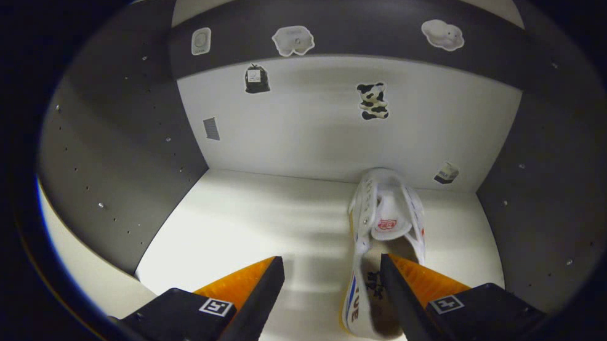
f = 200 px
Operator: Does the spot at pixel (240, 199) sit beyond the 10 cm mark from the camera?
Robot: Yes.
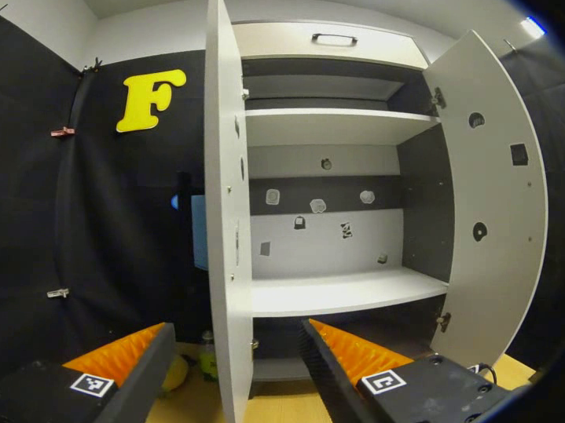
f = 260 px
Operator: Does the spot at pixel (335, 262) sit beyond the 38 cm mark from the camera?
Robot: Yes.
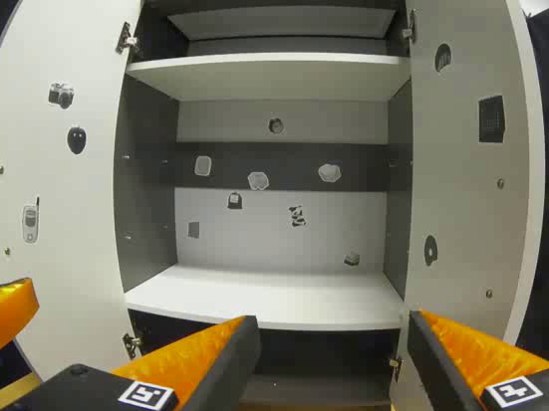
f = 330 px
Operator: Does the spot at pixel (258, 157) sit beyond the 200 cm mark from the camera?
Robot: No.
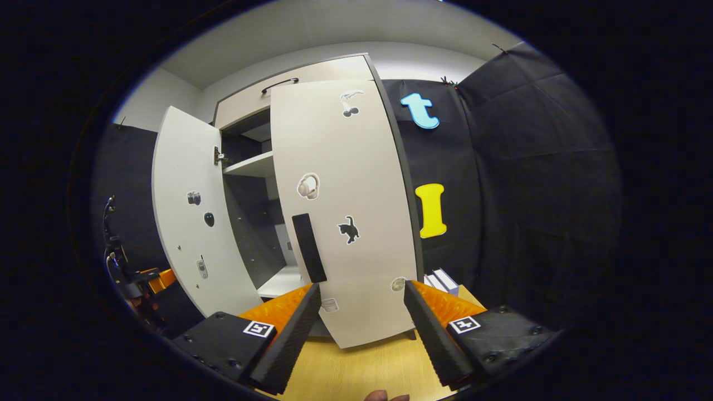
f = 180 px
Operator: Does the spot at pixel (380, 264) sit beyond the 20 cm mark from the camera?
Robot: Yes.
